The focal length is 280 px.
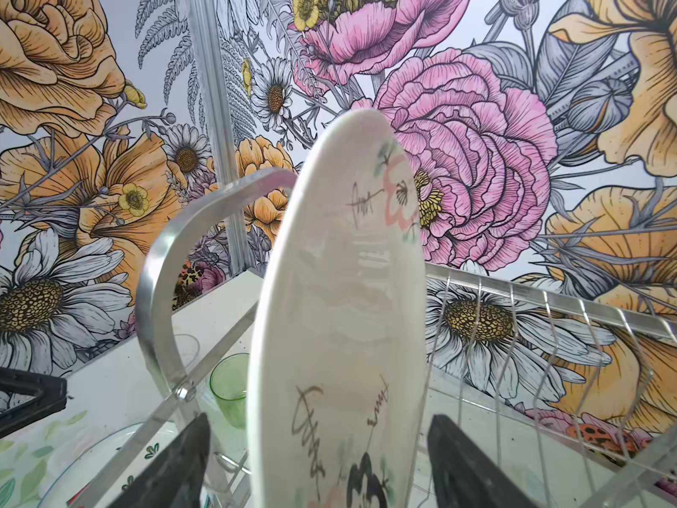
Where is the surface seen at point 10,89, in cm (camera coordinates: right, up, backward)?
(-48.8, 22.9, -40.5)

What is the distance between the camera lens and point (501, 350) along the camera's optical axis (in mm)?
501

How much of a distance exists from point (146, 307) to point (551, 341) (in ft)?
1.756

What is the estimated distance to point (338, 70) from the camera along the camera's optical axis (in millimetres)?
492

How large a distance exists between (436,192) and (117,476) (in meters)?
0.472

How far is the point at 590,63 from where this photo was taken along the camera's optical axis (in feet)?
1.095

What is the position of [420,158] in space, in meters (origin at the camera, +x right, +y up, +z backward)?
(0.127, 0.138, -0.466)

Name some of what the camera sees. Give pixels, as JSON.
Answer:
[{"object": "cream plate", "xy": [339, 307]}]

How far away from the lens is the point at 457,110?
0.416m

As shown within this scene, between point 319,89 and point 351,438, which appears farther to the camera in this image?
point 319,89

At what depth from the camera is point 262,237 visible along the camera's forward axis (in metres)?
0.790

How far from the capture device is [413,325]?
20.9 centimetres

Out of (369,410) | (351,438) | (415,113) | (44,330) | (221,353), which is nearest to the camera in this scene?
(351,438)

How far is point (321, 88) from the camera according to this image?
52.1 cm

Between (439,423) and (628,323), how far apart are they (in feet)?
0.709

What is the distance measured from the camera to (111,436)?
1.272 ft

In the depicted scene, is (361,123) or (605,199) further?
(605,199)

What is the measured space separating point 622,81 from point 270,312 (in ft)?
1.450
